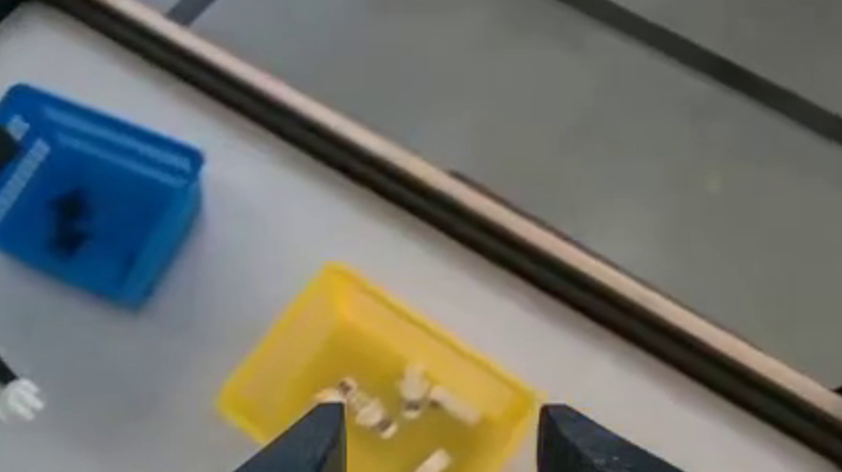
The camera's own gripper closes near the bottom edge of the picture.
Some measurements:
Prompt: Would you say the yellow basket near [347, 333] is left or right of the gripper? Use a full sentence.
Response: The yellow basket near [347, 333] is positioned to the gripper's left.

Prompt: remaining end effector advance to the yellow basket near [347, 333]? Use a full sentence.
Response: Projected onto the approach axis, the distance from the fingertips to the yellow basket near [347, 333] comes to 32.4 centimetres.

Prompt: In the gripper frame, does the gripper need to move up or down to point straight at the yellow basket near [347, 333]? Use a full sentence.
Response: For pointing at the yellow basket near [347, 333], the required vertical shift in the end effector's frame is down.

